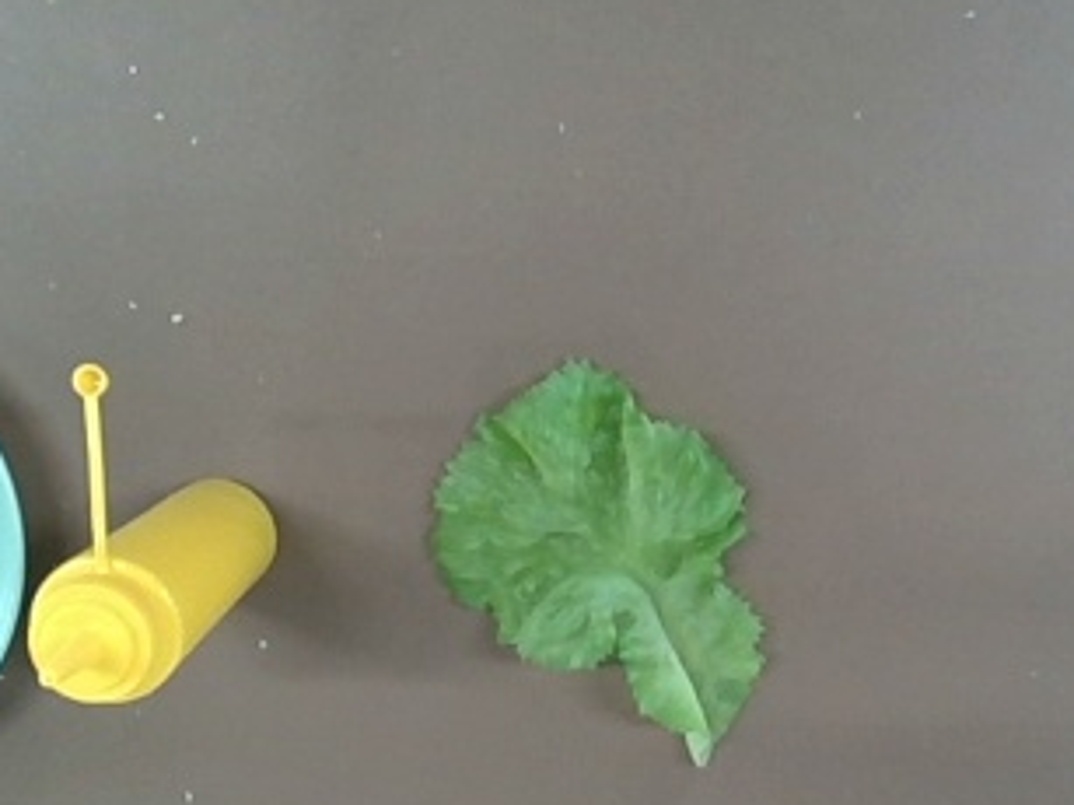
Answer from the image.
<question>Between the lettuce and the yellow squeeze bottle located at (x=127, y=603), which has the smaller pixel column number, counting from the image's left edge: the yellow squeeze bottle located at (x=127, y=603) or the lettuce?</question>
<answer>The yellow squeeze bottle</answer>
<question>If you reflected this image in a mirror held along its side edge, would the reflection show the lettuce to the right or left of the yellow squeeze bottle located at (x=127, y=603)?</question>
<answer>Left</answer>
